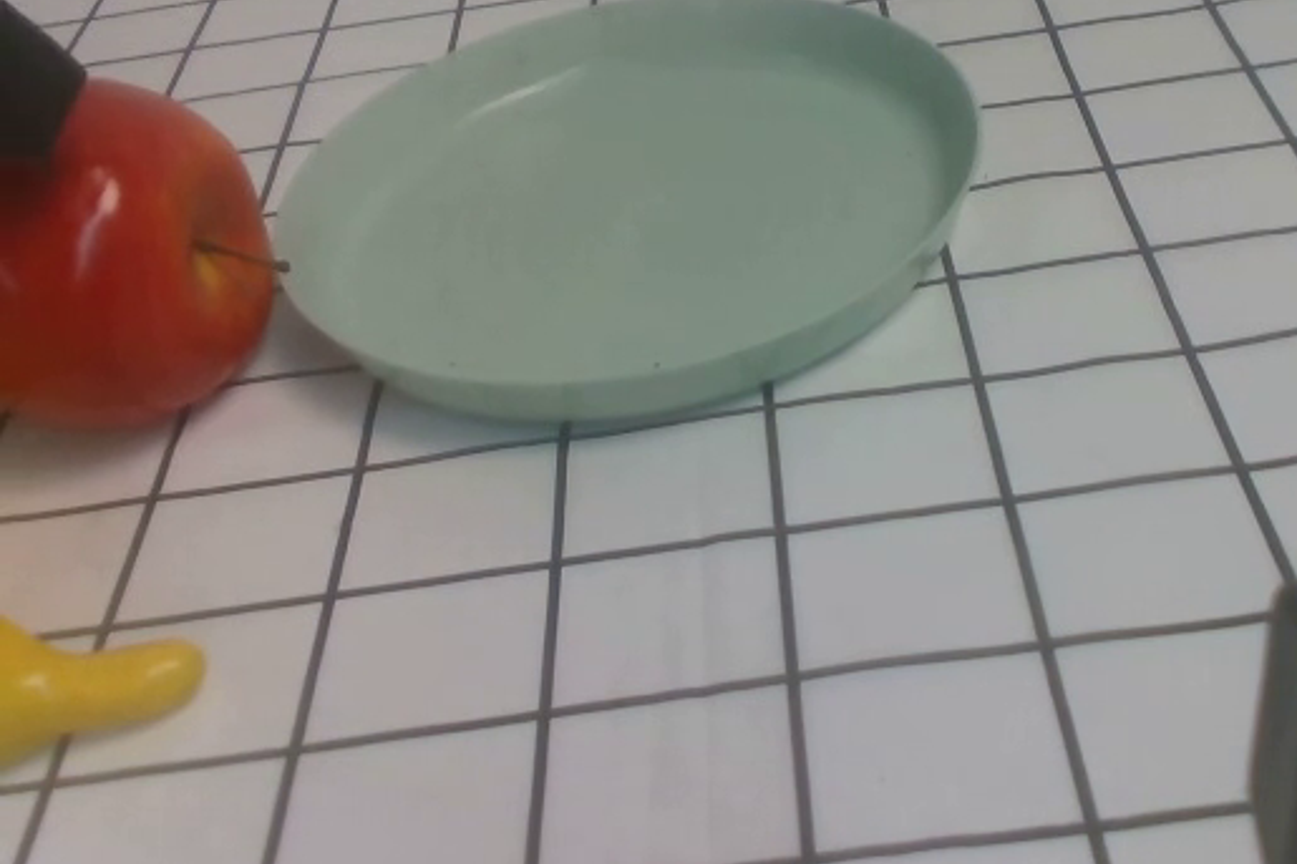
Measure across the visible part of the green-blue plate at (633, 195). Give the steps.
True size ≈ 18.6 cm
Opposite edges: (292, 297), (979, 125)
Size in pixels = √((979 - 292)² + (297 - 125)²) = 708 px
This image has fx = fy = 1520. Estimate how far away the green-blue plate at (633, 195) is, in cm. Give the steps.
Distance from the camera = focal length · true size / size in pixels = 1520 · 18.6 / 708 = 39.9 cm
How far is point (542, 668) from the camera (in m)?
0.314
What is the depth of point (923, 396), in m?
0.361
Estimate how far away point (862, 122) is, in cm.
44.5
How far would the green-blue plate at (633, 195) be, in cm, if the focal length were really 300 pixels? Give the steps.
Distance from the camera = focal length · true size / size in pixels = 300 · 18.6 / 708 = 7.9 cm
